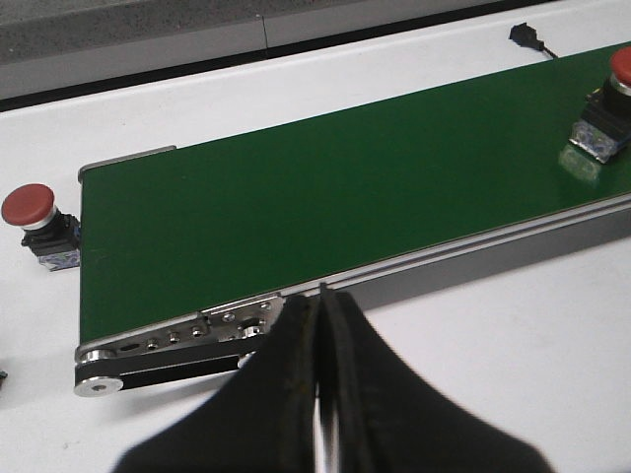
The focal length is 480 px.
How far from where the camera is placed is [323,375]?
110 mm

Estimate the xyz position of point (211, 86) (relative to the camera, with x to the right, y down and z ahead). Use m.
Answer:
(-0.117, -0.144, 0.543)

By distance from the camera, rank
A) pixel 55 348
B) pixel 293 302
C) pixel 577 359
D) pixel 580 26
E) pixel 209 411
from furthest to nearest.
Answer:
pixel 580 26
pixel 55 348
pixel 577 359
pixel 293 302
pixel 209 411

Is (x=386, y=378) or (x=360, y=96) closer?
(x=386, y=378)

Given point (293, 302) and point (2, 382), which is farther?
point (2, 382)

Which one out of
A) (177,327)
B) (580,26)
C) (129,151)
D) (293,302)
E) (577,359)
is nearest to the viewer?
(293,302)

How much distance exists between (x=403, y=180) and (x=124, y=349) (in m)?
0.22

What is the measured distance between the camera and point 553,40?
0.56 m

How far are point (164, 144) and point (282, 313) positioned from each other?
426 mm

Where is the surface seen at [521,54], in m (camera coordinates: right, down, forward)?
(0.229, -0.179, 0.545)

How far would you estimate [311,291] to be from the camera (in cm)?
32.1

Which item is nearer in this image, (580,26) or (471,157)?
(471,157)

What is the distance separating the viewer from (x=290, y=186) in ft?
1.21

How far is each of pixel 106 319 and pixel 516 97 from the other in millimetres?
357

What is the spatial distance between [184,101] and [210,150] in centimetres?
16.5

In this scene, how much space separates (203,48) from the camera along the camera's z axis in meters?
0.54

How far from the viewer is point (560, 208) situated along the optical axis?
34.1 centimetres

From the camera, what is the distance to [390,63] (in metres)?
0.55

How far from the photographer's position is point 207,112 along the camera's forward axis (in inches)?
20.41

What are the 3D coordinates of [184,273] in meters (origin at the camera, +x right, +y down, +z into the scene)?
(-0.089, 0.040, 0.328)

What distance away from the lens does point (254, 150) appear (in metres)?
0.39

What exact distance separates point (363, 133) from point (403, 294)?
13.3cm

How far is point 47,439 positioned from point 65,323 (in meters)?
0.09
